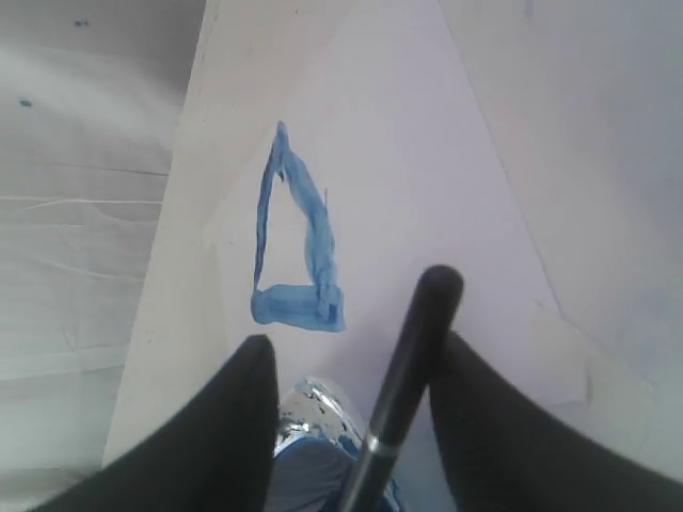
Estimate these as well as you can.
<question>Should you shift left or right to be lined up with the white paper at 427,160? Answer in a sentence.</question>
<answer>Relative to the end effector, the white paper at 427,160 falls on the right.</answer>
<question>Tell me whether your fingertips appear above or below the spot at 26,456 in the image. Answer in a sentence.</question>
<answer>In the image, the fingertips are above the spot at 26,456.</answer>
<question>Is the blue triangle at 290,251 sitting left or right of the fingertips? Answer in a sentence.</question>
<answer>The blue triangle at 290,251 is positioned to the gripper's left.</answer>
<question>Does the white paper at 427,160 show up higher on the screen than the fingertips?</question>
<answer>Yes.</answer>
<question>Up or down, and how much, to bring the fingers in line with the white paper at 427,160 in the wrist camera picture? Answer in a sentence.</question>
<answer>For the arm to point straight at the white paper at 427,160, its up/down shift in the gripper's own frame is 2.4 cm up.</answer>
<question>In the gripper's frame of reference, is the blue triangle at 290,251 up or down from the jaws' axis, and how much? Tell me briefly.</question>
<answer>Shift 5.5 cm down.</answer>
